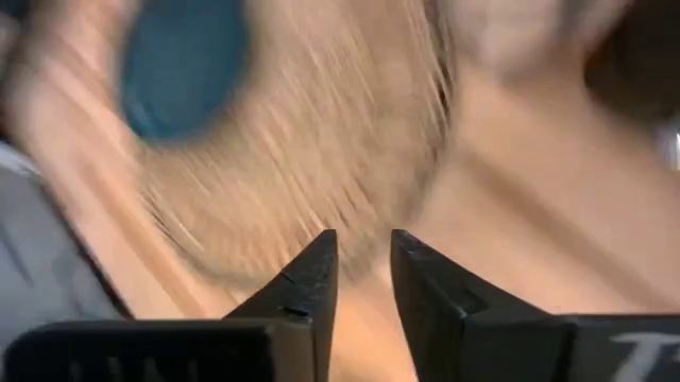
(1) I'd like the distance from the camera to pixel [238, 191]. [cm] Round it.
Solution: 35 centimeters
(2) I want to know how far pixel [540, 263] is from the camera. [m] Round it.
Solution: 0.24 meters
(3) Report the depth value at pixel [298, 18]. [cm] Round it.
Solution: 32 centimeters
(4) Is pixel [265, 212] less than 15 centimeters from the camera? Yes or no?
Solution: no
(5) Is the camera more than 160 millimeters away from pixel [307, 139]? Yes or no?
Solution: yes
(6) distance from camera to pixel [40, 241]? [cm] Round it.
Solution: 50 centimeters
